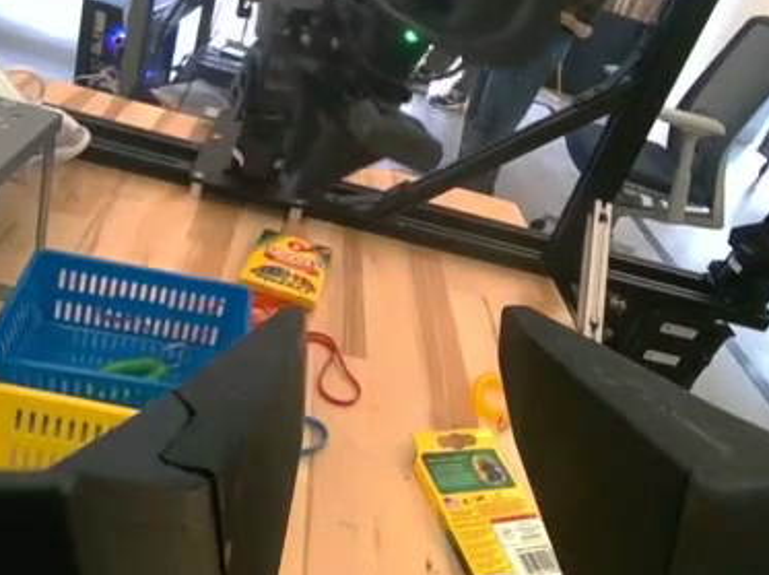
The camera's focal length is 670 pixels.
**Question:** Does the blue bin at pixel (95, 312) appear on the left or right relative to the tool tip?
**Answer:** With respect to the fingers, the blue bin at pixel (95, 312) is located on the left.

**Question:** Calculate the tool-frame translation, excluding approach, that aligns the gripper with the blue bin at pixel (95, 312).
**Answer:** The sideways and vertical offset from the gripper's axis to the blue bin at pixel (95, 312) is 19.4cm left and 17.2cm down.

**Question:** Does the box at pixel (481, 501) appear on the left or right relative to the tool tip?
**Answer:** With respect to the fingers, the box at pixel (481, 501) is located on the right.

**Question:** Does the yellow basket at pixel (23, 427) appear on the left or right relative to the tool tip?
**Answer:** With respect to the fingers, the yellow basket is located on the left.

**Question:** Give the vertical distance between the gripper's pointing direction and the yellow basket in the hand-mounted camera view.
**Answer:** For the arm to point straight at the yellow basket, its up/down shift in the gripper's own frame is 17.4cm down.

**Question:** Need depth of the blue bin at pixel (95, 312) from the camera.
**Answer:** Along the camera's viewing axis, the blue bin at pixel (95, 312) is 47.8cm out.

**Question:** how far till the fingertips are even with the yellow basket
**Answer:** The approach-axis offset between the TCP and the yellow basket is 20.1cm.

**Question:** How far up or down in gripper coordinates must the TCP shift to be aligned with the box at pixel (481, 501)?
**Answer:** The TCP, moving up or down in the gripper frame to center on the box at pixel (481, 501), needs to go 27.4cm down.

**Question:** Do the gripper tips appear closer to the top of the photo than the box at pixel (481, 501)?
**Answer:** Yes.

